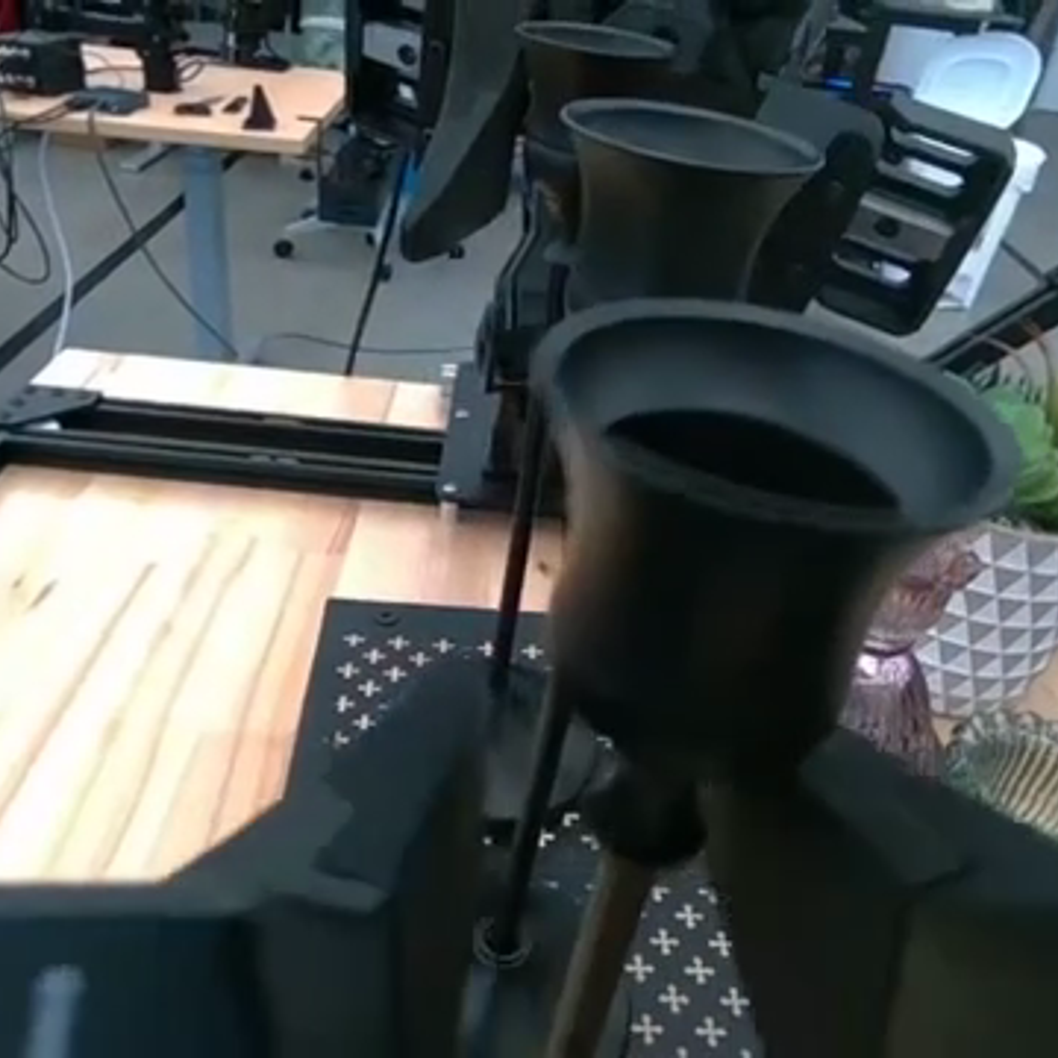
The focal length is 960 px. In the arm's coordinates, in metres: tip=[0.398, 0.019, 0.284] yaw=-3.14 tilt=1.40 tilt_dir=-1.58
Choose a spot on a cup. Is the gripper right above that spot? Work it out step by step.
Cup: at (762, 504)
Where the gripper would land: (592, 704)
Offset right in the image ≈ 0.003 m
Offset up in the image ≈ -0.029 m (as if seen from straight overhead; perspective puts the point's pixel above the landing spot)
Image right, in the arm's axes = (cos(yaw), sin(yaw)) = (cos(-3.14), sin(-3.14)) = (-1.000, -0.002)
Image up, in the arm's axes = (-sin(yaw), cos(yaw)) = (0.002, -1.000)
Move = offset right × image right + offset up × image up = 0.003 × (-1.000, -0.002) + (-0.029) × (0.002, -1.000) = (-0.003, 0.029) m
Goal = tip + move = (0.398, 0.019) + (-0.003, 0.029) = (0.395, 0.048) m
Length of the move = √((-0.003)² + 0.029²) = 0.029 m
Lined up (within 0.02 m)? 0.029 ≥ 0.02, so no
